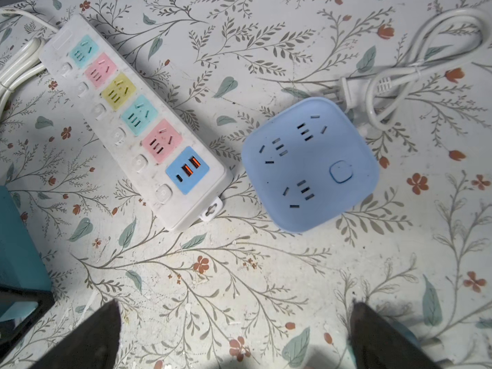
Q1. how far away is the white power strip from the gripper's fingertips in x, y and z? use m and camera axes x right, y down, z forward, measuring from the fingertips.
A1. (-0.054, -0.058, 0.127)

